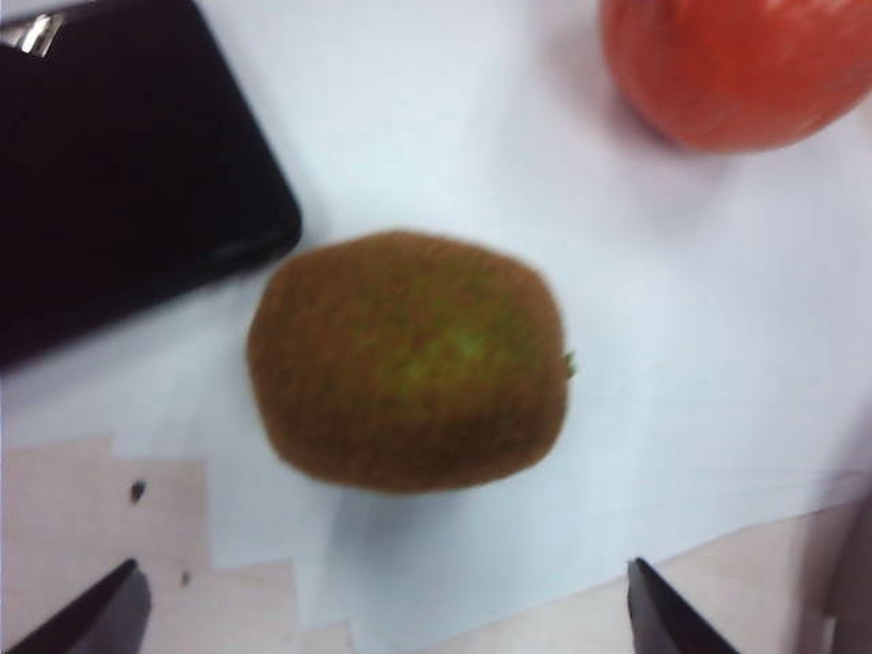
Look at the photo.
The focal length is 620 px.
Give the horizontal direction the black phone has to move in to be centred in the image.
right
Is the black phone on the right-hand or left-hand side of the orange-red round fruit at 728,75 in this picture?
left
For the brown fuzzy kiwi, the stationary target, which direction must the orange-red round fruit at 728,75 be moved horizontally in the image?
left
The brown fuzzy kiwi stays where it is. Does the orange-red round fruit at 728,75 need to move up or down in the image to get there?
down
